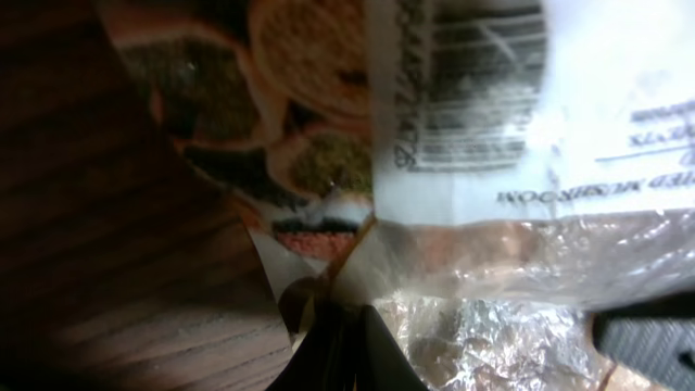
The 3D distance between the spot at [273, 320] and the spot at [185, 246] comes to 32 mm.
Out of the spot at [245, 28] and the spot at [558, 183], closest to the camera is the spot at [245, 28].
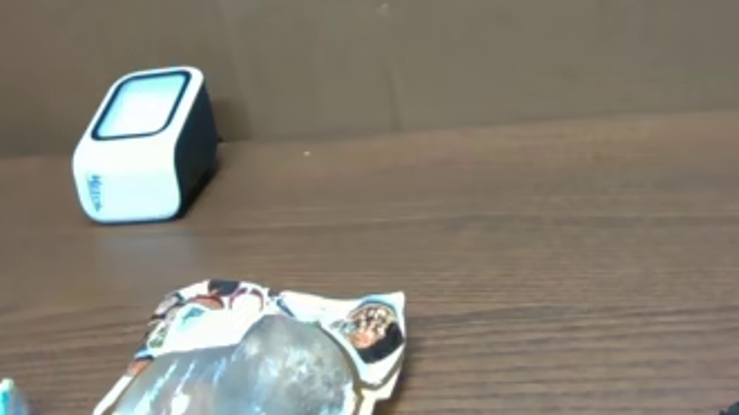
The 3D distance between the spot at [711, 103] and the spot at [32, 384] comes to 525 mm.
